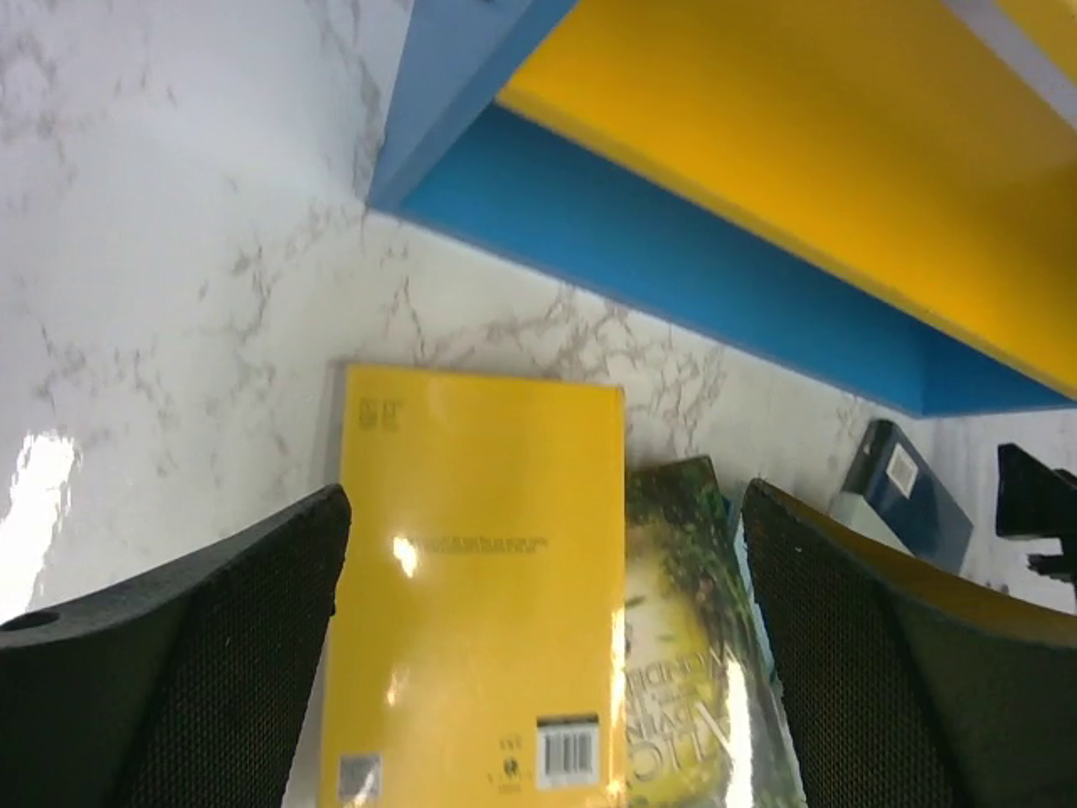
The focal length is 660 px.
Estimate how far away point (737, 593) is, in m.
0.380
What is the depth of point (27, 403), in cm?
27.1
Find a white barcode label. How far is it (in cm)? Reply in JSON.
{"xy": [566, 744], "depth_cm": 32.5}
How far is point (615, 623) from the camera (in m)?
0.343
